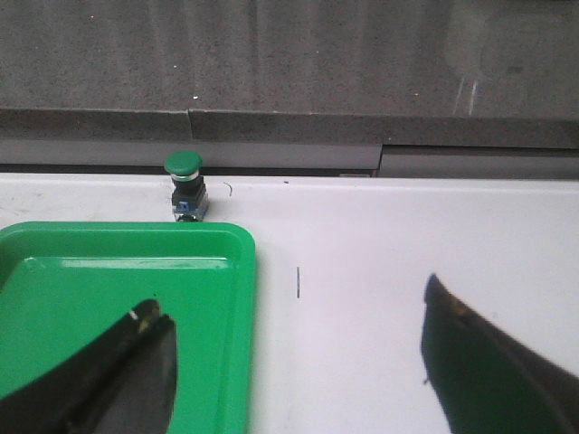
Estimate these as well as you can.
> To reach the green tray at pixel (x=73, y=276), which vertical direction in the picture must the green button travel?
down
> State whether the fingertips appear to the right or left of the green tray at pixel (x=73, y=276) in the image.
right
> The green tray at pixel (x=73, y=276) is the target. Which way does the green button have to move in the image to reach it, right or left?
left
